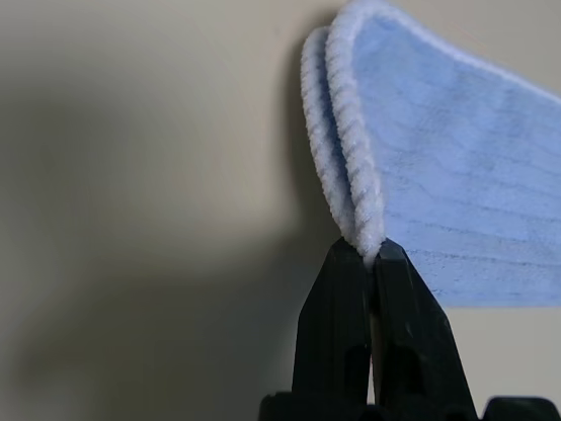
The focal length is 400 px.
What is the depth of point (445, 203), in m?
0.161
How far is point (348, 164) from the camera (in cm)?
11.7
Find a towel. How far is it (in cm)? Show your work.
Pixel: (447, 157)
Endpoints: (474, 57), (474, 305)
Span in pixels = 305 - 57 = 248 px
True span: about 10.9 cm
Depth = focal length * true span / span in pixels = 400 * 10.9 / 248 = 17.6 cm
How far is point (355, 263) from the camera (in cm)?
10.1
